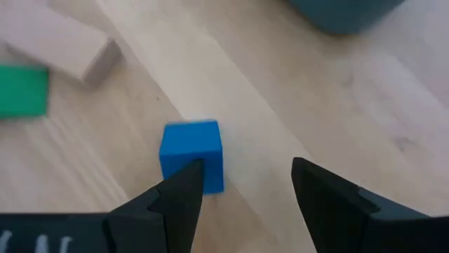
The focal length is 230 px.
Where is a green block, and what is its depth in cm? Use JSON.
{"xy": [22, 89], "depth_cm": 12.0}
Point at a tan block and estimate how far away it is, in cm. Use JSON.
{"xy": [60, 43], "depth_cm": 12.3}
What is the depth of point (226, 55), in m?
0.145
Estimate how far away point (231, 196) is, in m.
0.123
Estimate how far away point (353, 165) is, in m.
0.133
